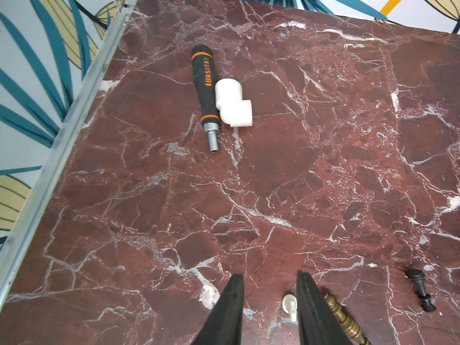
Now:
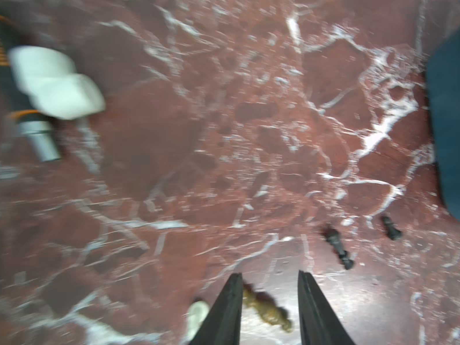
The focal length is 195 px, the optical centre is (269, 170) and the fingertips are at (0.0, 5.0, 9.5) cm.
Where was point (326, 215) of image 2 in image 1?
[409, 255]
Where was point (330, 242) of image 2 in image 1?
[412, 280]
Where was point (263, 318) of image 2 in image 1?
[346, 330]
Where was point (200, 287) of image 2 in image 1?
[294, 282]
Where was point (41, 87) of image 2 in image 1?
[227, 103]
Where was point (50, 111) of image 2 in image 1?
[225, 119]
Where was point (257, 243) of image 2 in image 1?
[345, 260]
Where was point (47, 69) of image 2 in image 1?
[234, 93]
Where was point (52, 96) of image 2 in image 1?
[230, 110]
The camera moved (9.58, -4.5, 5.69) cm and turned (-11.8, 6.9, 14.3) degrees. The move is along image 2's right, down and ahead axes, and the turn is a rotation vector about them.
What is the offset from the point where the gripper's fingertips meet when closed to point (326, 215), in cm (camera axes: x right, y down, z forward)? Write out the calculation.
Same point in image 1: (409, 255)
Lens distortion: small
Corrected for the turn = (409, 255) rotated by (11.8, -6.9, -14.3) degrees = (381, 177)
Disparity in x = 381 - 326 = 55 px
Pixels from centre = 381 - 269 = 112 px
Depth = (focal length * move right - pixels from centre * move ahead) / disparity = (195 * 9.58 - 112 * 5.69) / 55 = (1868.1 - 637.28) / 55 = 1230.82 / 55 = 22.4 cm
Right of the camera ≈ 6.5 cm
Down from the camera ≈ 4.9 cm
From the fingertips = (right, down, depth) - fingertips = (6.5, 4.9, 22.4) - (0.0, 5.0, 9.5) = (6.5, -0.1, 12.9) cm
Between the fingers? no
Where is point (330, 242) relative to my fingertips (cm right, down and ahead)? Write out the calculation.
Same point in image 1: (412, 280)
Lens distortion: small
Corrected for the turn = (412, 280) rotated by (11.8, -6.9, -14.3) degrees = (385, 197)
Disparity in x = 385 - 330 = 55 px
Pixels from centre = 385 - 269 = 116 px
Depth = (focal length * move right - pixels from centre * move ahead) / disparity = (195 * 9.58 - 116 * 5.69) / 55 = (1868.1 - 660.04) / 55 = 1208.06 / 55 = 22.0 cm
Right of the camera ≈ 6.9 cm
Down from the camera ≈ 7.7 cm
From the fingertips = (right, down, depth) - fingertips = (6.9, 7.7, 22.0) - (0.0, 5.0, 9.5) = (6.9, 2.7, 12.5) cm
Between the fingers? no
